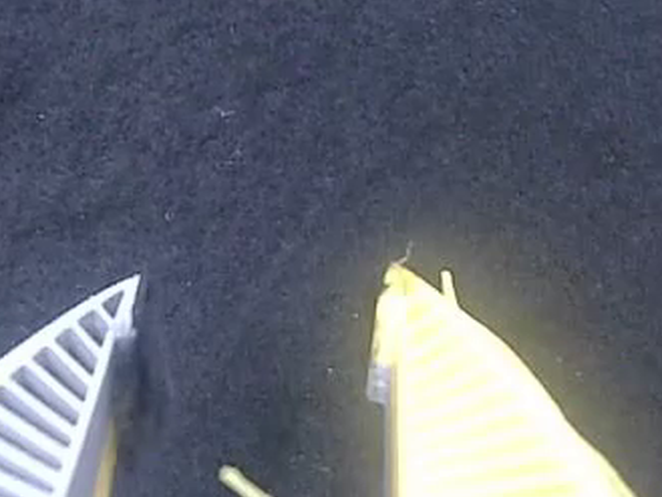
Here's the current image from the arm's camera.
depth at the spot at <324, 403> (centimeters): 17
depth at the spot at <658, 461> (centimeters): 19
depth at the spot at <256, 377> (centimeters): 17
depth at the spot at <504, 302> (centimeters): 19
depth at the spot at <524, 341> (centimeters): 19
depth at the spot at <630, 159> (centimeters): 22
